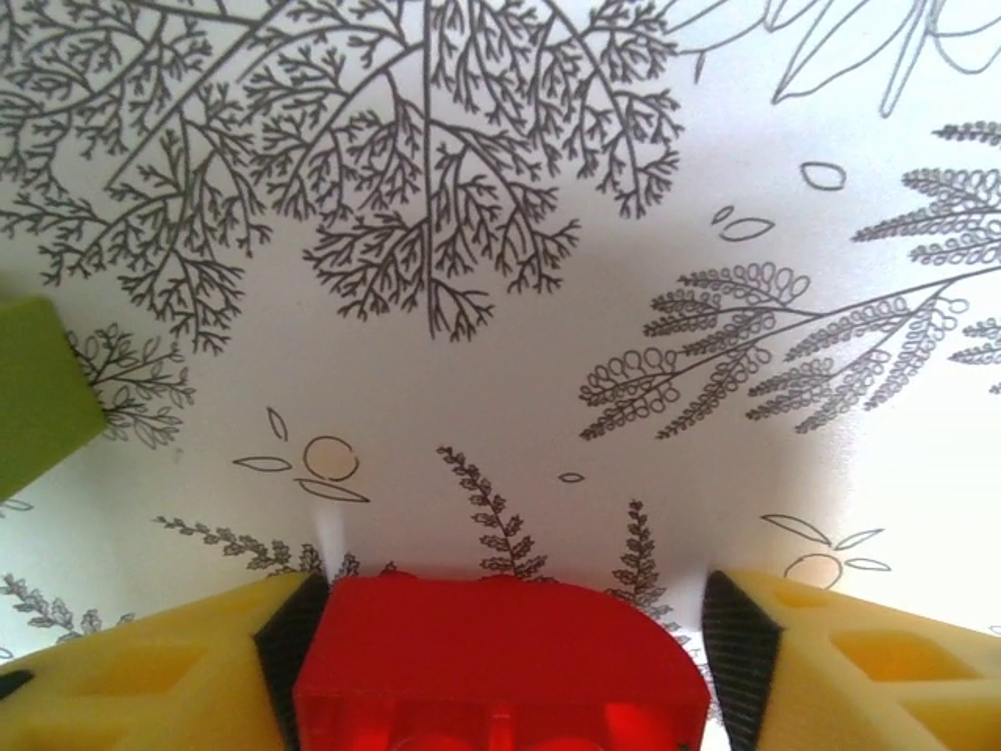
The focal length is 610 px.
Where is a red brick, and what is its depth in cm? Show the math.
Position in the image: (501, 665)
Edge pixels: (305, 661), (692, 661)
Size in pixels = 692 − 305 = 387 px
Real size ≈ 4.7 cm
Depth = focal length × real size ÷ size in pixels = 610 × 4.7 ÷ 387 = 7.4 cm
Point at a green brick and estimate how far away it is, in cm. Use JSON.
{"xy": [39, 393], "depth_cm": 7.2}
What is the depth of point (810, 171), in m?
0.07
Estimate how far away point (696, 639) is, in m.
0.10
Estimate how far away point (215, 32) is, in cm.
6.6
